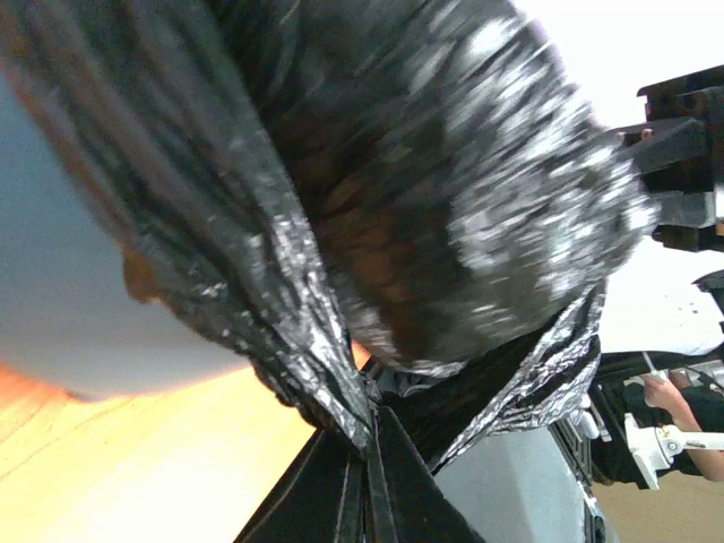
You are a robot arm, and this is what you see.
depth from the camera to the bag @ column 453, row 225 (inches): 3.0
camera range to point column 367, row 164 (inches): 2.8
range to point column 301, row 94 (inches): 2.7
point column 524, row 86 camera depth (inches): 2.5
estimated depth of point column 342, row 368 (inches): 2.8
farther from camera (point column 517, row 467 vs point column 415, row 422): point column 517, row 467
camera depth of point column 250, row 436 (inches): 13.3
